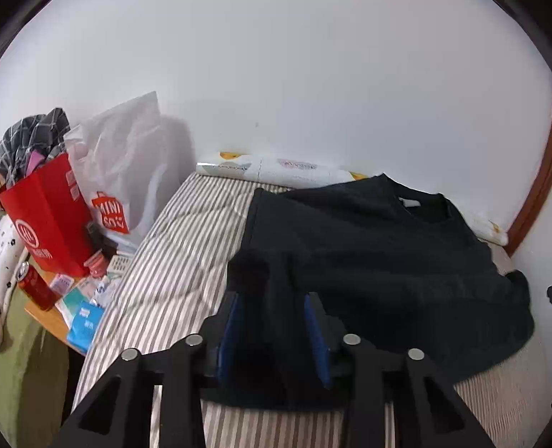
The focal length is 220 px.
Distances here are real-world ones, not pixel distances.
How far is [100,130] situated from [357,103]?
444 millimetres

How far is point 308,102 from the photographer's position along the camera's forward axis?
347 millimetres

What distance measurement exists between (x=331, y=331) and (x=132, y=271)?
0.238 metres

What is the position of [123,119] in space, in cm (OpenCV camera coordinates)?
(-24.9, -18.0, 26.9)

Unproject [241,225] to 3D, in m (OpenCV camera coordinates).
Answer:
(-0.048, 0.003, 0.304)

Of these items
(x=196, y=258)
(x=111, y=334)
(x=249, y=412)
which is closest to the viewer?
(x=249, y=412)

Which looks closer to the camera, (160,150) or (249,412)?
(249,412)

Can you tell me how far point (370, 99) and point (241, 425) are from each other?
48.7 centimetres

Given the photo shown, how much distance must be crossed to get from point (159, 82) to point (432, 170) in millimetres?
598

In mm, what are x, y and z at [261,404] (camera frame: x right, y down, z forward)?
(-11, 140, 128)

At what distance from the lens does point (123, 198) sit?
0.331 metres

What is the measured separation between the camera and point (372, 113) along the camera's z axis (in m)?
0.344

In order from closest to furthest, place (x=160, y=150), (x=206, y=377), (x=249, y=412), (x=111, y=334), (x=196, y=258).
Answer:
(x=206, y=377)
(x=249, y=412)
(x=111, y=334)
(x=196, y=258)
(x=160, y=150)

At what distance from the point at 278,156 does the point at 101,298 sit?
45.8cm

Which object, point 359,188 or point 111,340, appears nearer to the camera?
point 111,340

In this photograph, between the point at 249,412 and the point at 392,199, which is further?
the point at 392,199

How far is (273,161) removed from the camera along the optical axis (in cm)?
39.1

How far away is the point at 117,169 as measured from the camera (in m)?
0.299

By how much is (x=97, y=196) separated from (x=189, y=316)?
13.10 inches

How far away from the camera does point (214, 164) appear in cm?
37.8

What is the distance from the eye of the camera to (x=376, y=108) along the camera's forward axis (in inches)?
13.27

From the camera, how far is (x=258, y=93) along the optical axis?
0.344 m

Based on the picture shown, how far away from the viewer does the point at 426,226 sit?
0.358m
